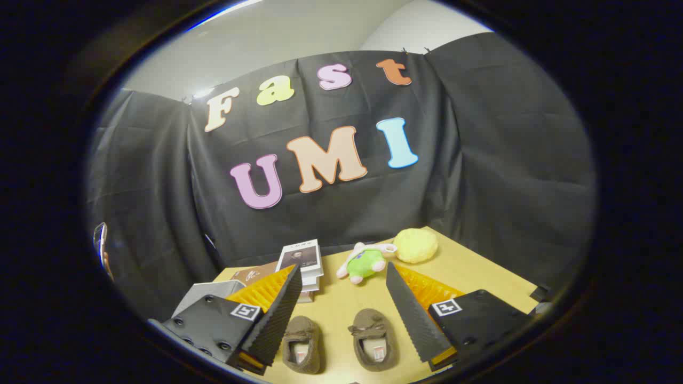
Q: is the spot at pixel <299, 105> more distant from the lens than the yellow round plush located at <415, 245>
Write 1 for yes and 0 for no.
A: 1
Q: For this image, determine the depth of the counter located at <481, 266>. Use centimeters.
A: ~39.5 cm
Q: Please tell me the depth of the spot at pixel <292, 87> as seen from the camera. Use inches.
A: ~34.9 in
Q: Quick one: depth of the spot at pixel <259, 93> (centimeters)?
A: ~88.5 cm
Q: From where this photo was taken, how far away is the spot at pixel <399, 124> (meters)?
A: ~0.912 m
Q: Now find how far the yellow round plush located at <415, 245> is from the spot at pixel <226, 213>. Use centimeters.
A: ~108.6 cm
